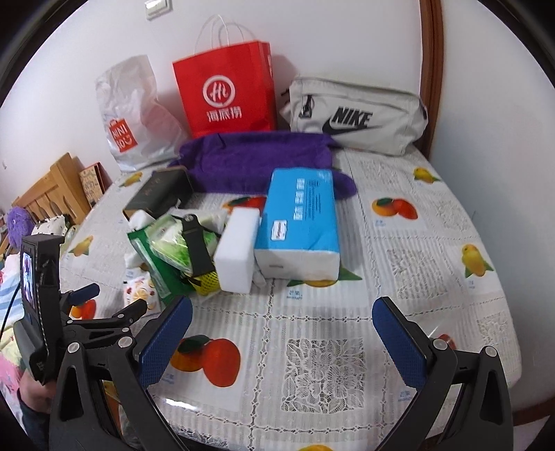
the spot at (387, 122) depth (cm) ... 40.1
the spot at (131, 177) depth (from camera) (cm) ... 49.1
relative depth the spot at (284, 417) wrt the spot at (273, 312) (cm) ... -7.9
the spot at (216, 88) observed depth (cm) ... 41.4
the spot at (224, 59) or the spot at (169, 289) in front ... spot at (169, 289)
